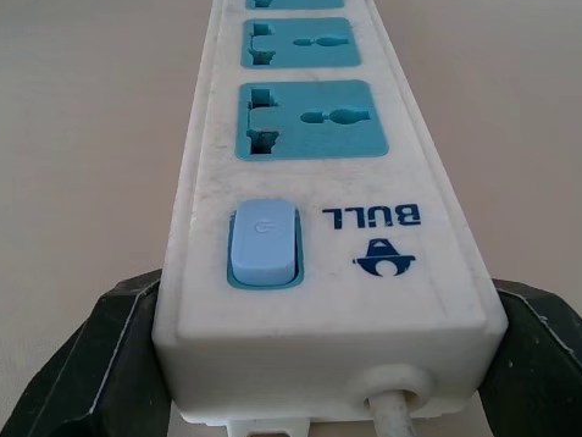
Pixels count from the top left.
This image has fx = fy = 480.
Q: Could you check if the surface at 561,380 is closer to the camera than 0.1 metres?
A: yes
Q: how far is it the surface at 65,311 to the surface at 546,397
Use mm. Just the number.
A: 108
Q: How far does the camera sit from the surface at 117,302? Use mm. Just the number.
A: 74
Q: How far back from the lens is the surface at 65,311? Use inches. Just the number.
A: 4.7
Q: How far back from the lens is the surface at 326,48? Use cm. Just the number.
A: 13.5
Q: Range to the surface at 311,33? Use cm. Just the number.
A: 14.1
